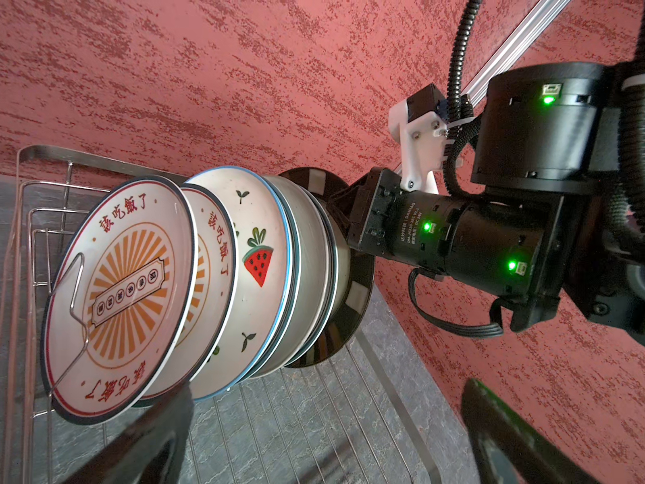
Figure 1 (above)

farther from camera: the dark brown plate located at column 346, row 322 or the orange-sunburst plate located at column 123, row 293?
The dark brown plate
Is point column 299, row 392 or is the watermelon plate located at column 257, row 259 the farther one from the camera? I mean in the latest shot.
Point column 299, row 392
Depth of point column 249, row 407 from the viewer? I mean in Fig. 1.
322 mm
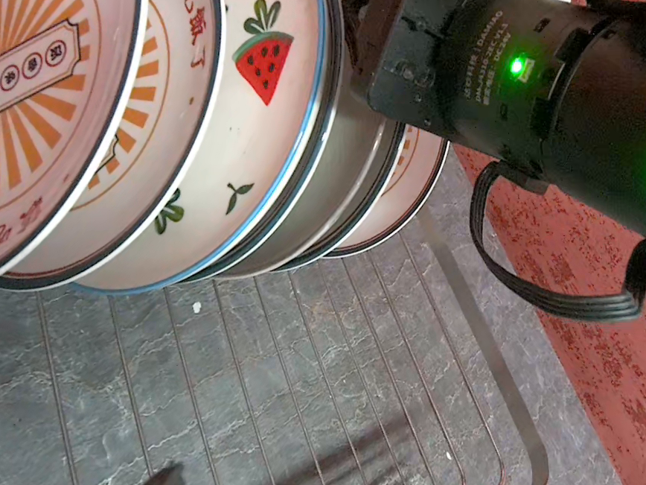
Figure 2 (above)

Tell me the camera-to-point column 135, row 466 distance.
296 mm
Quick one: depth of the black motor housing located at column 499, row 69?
153 mm
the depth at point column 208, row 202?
254 mm
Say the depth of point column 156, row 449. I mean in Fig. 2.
305 mm
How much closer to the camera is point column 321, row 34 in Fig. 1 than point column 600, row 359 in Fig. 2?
258 mm
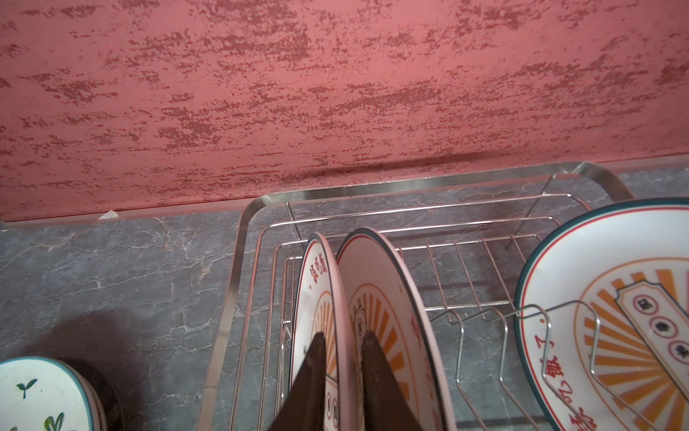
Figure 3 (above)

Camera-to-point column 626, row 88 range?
260 mm
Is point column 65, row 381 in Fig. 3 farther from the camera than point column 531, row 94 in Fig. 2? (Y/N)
Y
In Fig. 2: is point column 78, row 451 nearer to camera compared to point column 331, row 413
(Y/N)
Y
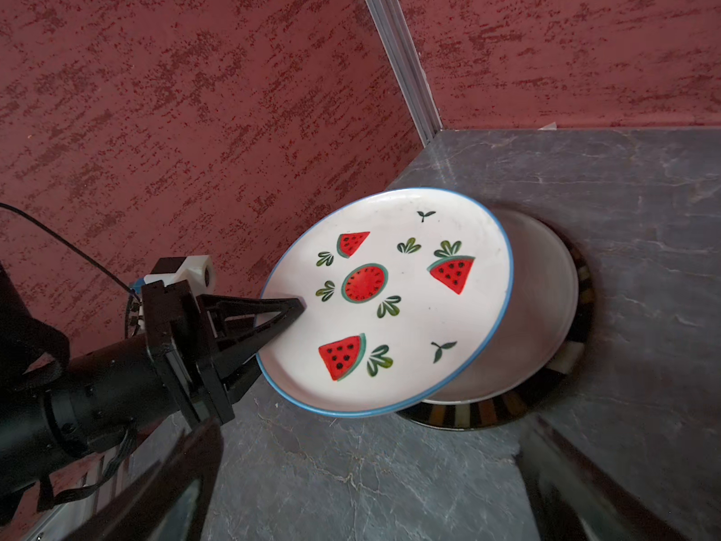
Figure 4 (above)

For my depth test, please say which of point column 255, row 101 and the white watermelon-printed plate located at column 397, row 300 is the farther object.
Point column 255, row 101
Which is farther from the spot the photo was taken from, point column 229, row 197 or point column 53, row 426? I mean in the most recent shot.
Point column 229, row 197
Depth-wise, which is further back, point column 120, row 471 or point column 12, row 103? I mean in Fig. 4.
Point column 120, row 471
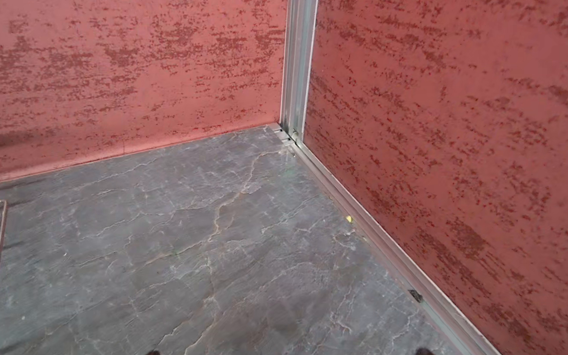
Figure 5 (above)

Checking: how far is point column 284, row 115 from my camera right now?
540 mm
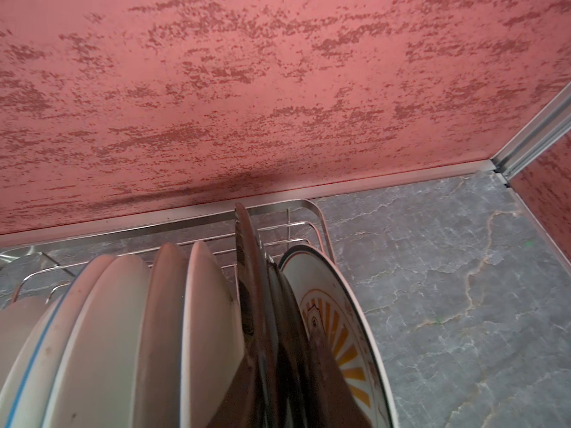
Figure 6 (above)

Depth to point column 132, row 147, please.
269 mm
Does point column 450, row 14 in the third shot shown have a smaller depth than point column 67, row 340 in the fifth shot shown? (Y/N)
Y
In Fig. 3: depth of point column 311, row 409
64 mm
